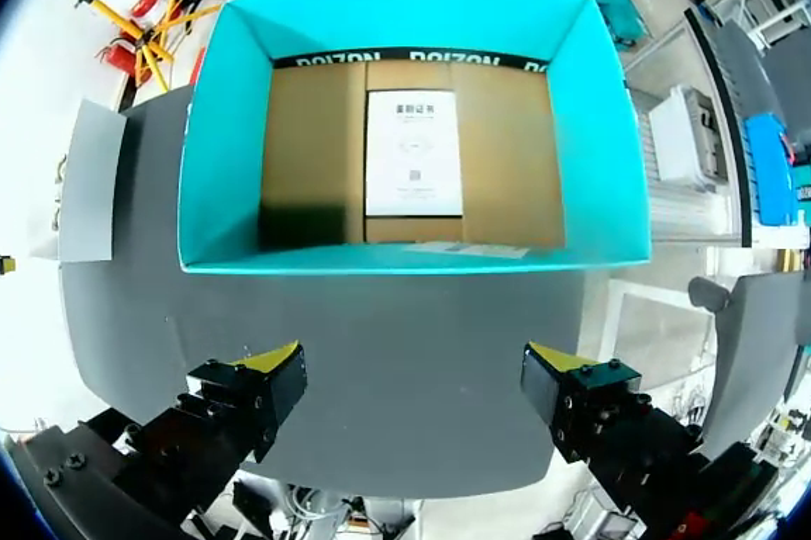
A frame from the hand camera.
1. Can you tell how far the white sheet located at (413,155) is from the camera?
13.6 in.
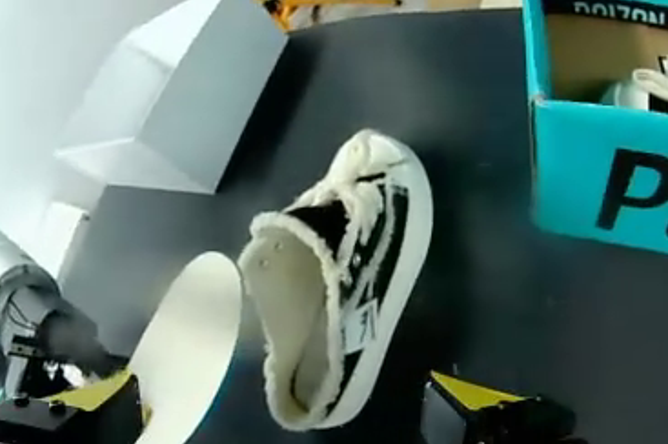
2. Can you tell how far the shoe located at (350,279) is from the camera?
9.8 in.
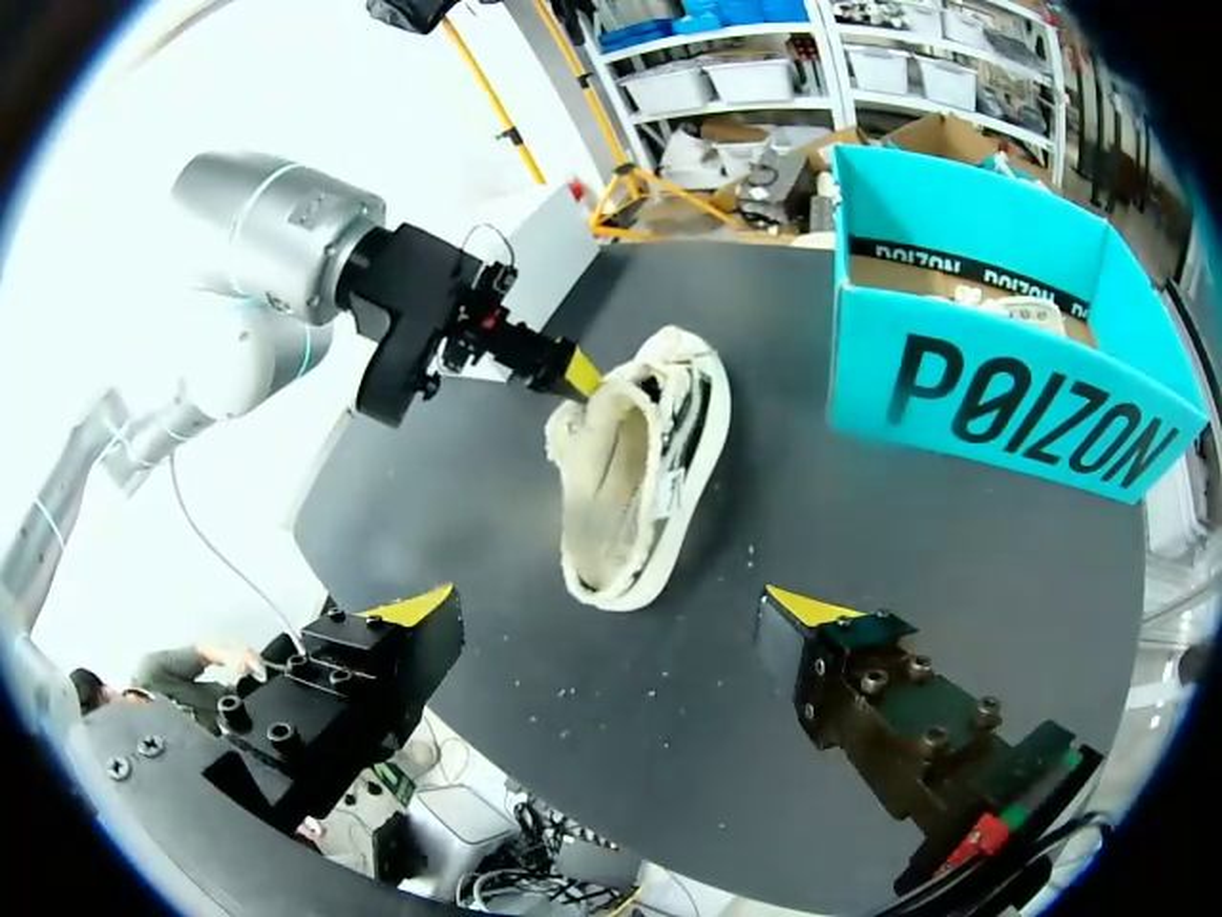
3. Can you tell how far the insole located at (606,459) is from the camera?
12.6 in.
